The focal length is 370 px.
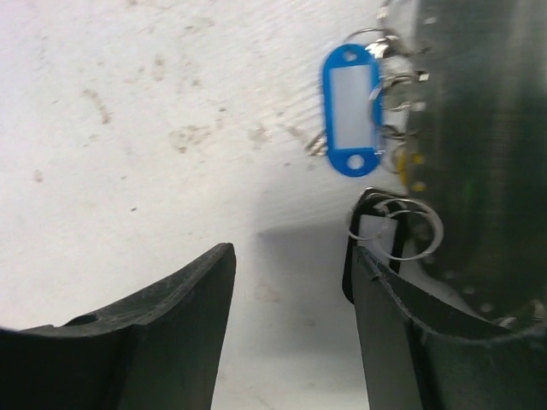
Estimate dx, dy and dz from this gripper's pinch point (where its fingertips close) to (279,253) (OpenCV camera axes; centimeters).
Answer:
(-0.5, 0.3, 1.8)

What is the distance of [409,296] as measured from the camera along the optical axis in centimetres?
8.7

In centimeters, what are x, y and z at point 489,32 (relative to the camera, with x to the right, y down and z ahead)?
(7.2, -5.8, 11.8)

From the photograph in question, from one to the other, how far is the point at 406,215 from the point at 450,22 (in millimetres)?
70

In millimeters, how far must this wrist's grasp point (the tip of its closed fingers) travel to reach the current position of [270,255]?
22

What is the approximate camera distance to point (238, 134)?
0.531 feet

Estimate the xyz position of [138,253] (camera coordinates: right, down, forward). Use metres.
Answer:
(-0.070, 0.025, 0.199)

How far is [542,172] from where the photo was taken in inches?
4.74

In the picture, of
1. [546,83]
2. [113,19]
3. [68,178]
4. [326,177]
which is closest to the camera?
[546,83]

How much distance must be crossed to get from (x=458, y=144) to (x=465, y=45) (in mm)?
34

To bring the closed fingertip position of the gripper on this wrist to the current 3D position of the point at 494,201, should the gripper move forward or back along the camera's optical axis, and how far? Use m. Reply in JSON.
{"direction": "back", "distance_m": 0.021}

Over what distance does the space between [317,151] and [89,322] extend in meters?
0.103

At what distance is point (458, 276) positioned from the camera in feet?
0.456

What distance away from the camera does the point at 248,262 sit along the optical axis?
0.175m

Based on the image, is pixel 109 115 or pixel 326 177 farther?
pixel 109 115

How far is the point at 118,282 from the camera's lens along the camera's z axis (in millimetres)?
210

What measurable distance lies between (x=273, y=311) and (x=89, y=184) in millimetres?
116

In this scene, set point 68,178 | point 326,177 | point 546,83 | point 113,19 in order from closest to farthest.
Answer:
point 546,83 < point 326,177 < point 113,19 < point 68,178

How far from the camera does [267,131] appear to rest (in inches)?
6.15

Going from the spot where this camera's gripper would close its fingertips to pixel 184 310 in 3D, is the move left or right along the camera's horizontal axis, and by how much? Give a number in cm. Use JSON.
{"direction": "left", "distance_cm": 2.9}

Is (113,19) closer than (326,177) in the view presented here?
No

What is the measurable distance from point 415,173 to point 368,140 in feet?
0.072

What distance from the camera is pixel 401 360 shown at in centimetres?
6.9

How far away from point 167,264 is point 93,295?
0.195ft

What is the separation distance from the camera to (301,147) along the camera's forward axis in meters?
0.152

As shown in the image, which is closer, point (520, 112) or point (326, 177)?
point (520, 112)

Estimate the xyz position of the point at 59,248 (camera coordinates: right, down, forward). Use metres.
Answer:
(-0.122, 0.025, 0.221)
